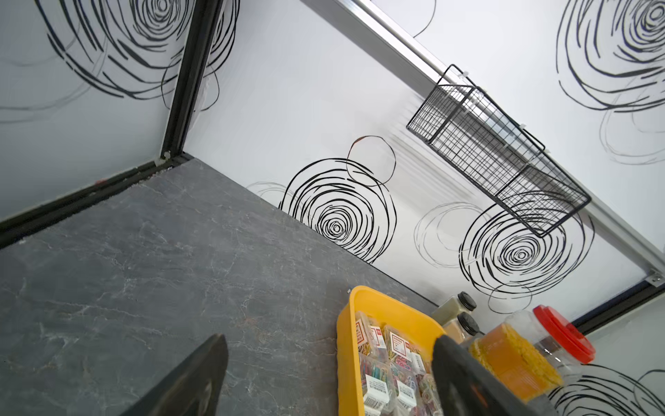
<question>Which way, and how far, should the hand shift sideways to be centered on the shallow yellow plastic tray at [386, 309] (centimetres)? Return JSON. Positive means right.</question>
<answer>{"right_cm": 10.7}</answer>
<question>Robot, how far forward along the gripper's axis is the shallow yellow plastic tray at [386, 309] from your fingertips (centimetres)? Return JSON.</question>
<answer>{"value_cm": 25.2}</answer>
